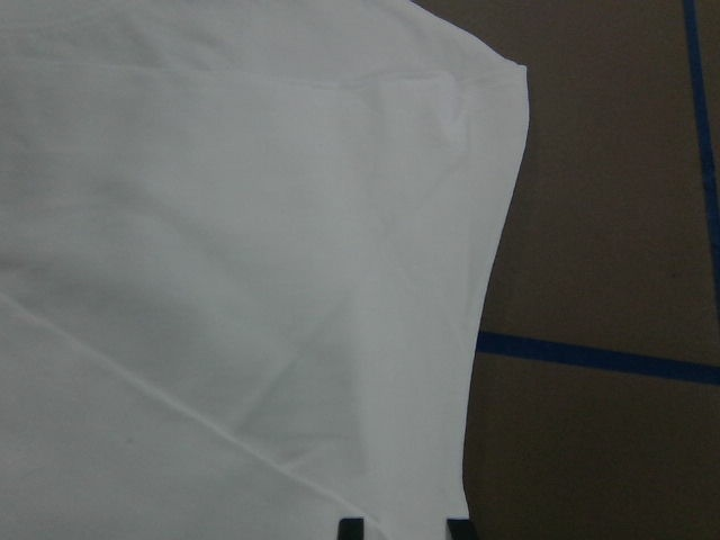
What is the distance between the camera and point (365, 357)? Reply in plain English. I'd estimate 220mm.
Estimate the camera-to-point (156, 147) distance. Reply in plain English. Depth: 221mm.
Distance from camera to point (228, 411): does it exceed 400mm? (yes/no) No.
